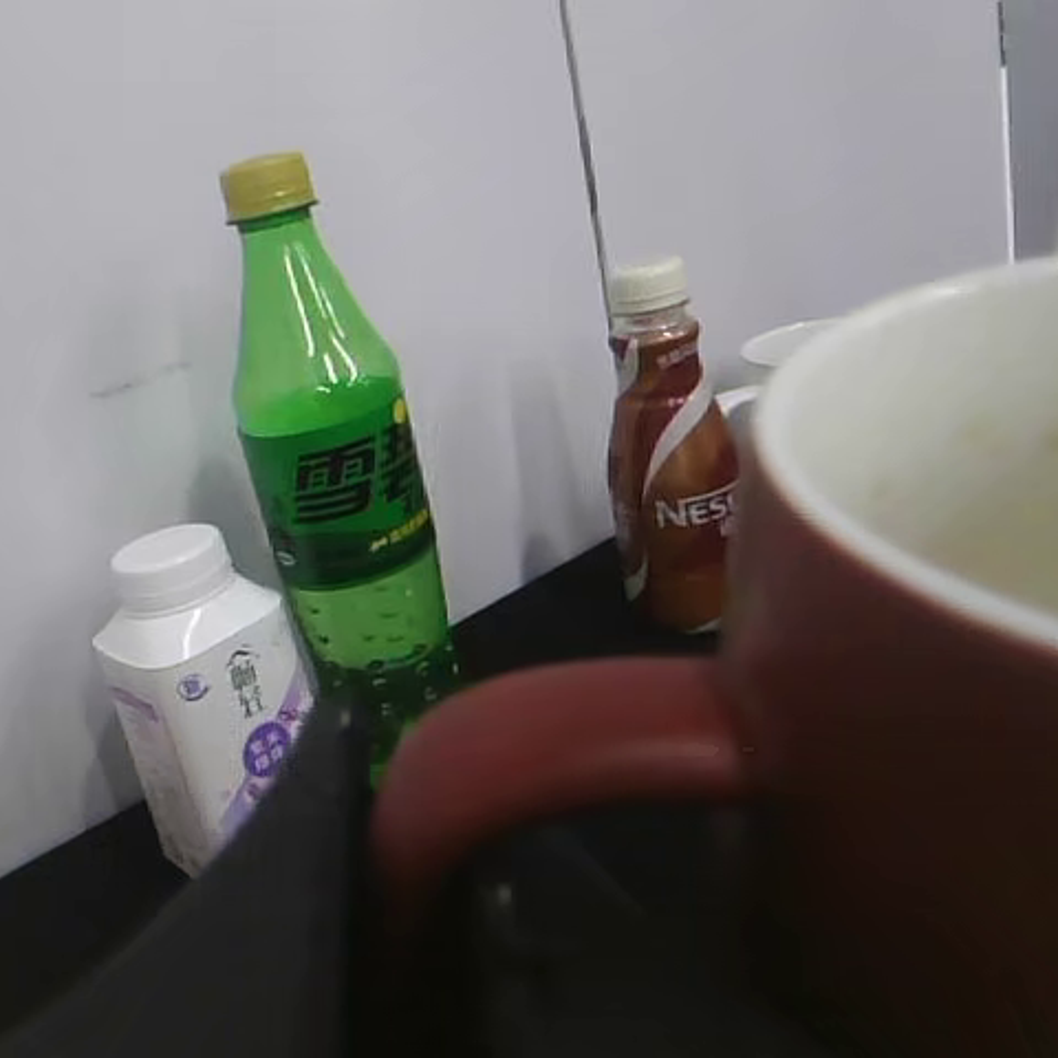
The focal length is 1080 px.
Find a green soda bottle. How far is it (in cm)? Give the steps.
Pixel: (318, 395)
Edge pixels: (255, 479), (414, 443)
Span in the image = √((414 − 255)² + (479 − 443)²) = 163 px
True span ≈ 5.6 cm
Distance from the camera = focal length × true span / span in the image = 1080 × 5.6 / 163 = 37.1 cm
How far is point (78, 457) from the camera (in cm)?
40.4
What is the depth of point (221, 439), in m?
0.439
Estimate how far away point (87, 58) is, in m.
0.390
